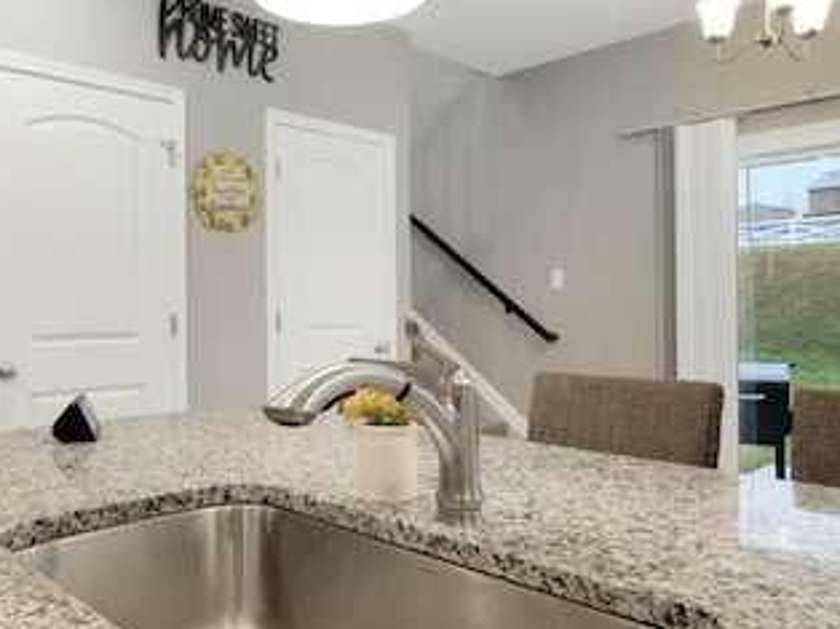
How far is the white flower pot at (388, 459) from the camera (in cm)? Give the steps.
Edge pixels: (385, 425), (385, 504)
Physical size ~ 11.0 cm
Apparent size = 504 - 425 = 79 px
Focal length ~ 750 px
Distance = focal length * physical size / apparent size = 750 * 11.0 / 79 = 104.4 cm
